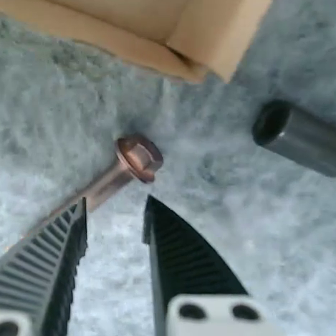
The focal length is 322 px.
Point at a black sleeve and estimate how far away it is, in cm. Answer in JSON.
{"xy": [303, 139], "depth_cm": 11.9}
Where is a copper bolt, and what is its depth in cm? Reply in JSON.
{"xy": [128, 168], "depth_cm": 12.5}
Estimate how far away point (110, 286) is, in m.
0.163
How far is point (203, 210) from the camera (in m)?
0.146
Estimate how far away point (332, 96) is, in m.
0.126
